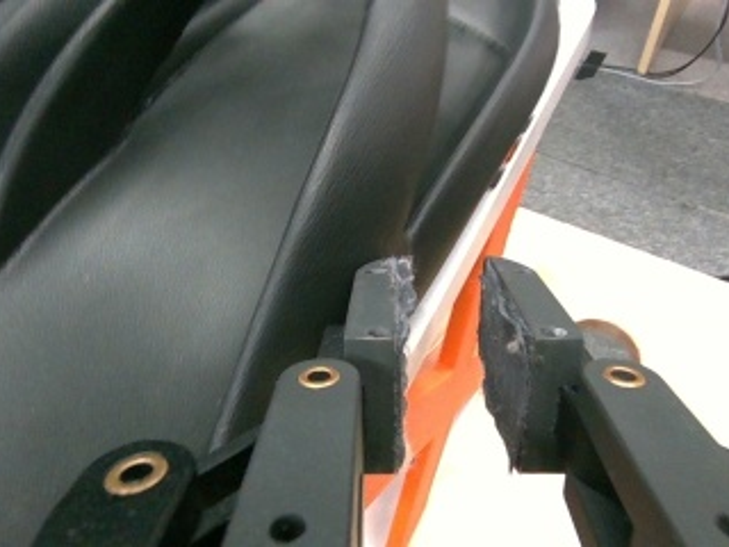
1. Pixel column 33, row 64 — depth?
16.5 cm
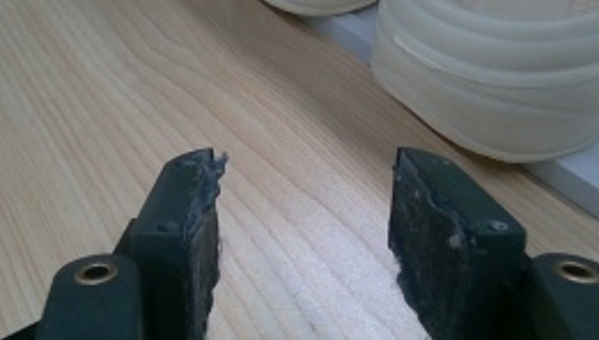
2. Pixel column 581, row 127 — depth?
16.2 cm
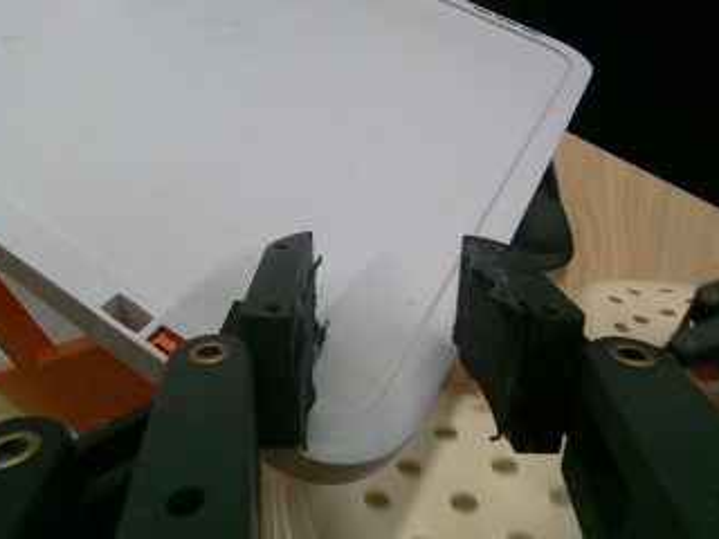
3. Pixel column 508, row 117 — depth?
19.1 cm
